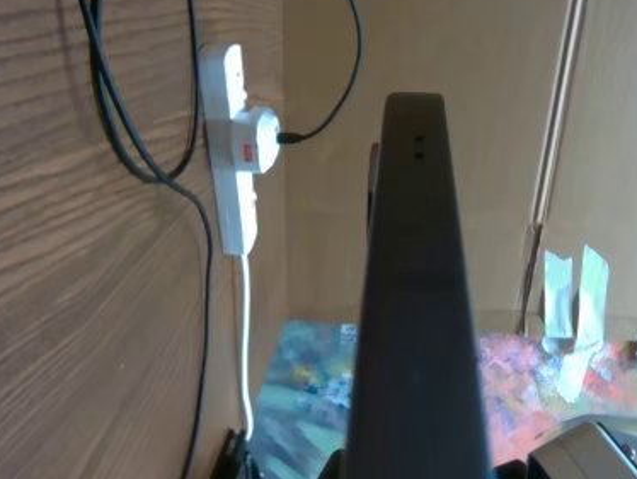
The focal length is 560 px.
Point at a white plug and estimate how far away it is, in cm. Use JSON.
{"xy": [241, 128], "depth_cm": 49.2}
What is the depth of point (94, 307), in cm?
32.0
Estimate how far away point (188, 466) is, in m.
0.507
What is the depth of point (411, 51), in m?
0.859
